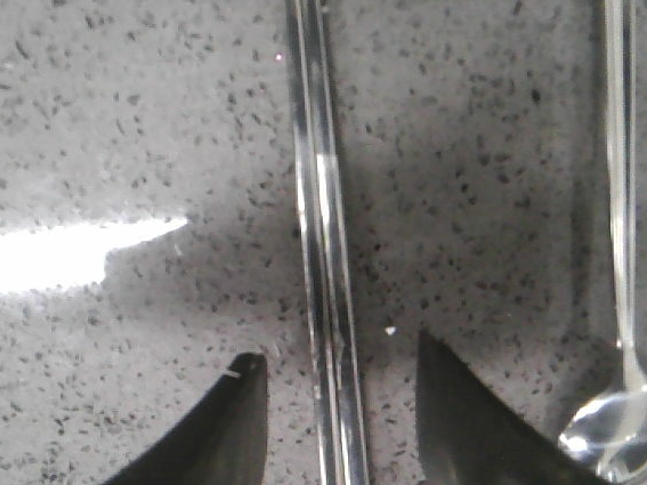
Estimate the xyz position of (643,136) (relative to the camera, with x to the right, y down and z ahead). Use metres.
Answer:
(0.081, -0.027, 0.142)

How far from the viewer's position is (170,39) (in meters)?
0.127

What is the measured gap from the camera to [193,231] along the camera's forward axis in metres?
0.138

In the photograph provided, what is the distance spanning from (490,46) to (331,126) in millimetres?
42

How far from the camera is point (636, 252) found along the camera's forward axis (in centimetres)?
14.9

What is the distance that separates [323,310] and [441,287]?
0.103ft

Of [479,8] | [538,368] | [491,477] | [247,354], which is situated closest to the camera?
[491,477]

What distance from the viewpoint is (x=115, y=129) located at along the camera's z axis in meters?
0.131

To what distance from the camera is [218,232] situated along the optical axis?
0.455 feet

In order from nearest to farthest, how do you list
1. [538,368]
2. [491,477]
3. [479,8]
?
1. [491,477]
2. [479,8]
3. [538,368]

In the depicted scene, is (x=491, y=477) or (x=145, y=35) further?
(x=145, y=35)

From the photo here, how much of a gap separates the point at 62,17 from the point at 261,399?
93 mm

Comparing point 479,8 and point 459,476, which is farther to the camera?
point 479,8

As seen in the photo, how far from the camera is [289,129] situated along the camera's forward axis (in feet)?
0.441

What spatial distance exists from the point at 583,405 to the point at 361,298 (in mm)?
72

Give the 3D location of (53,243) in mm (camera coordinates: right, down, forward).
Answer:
(-64, 0, 136)

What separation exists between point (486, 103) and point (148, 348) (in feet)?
0.342

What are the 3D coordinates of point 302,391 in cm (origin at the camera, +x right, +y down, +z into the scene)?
(-0.5, 4.0, 15.1)

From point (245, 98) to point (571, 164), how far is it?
83 millimetres

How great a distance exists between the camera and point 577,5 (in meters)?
0.133

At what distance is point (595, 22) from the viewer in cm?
13.4

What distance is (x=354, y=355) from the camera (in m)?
0.149

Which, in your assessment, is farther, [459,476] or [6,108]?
[6,108]
